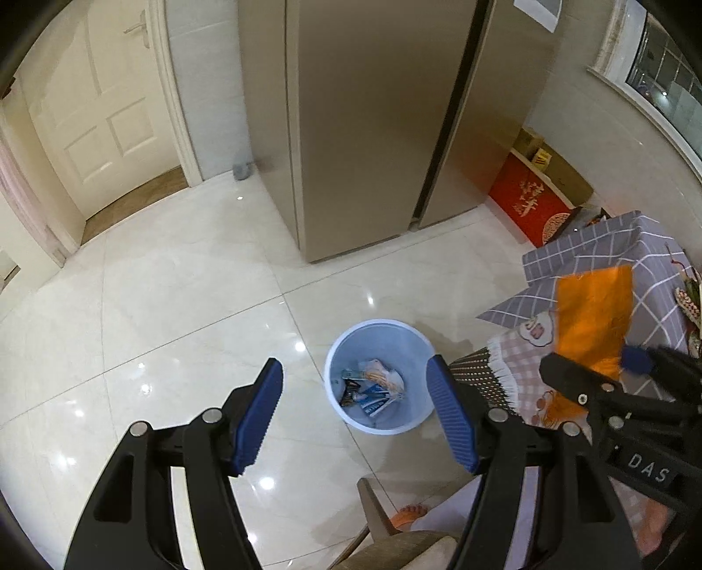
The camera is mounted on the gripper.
real distance the spot at pixel (530,220) to the spot at pixel (314,444) - 51.1 inches
the spot at pixel (530,220) z-depth - 42.1 inches
farther object (the spot at pixel (237,219) | the spot at pixel (314,444)) - the spot at pixel (237,219)
d(the spot at pixel (247,444), the spot at pixel (148,401)) - 35.3 inches
d(the spot at pixel (410,358), the spot at pixel (237,219)) - 33.7 inches
the spot at pixel (247,444)/the spot at pixel (148,401) closer to camera - the spot at pixel (247,444)
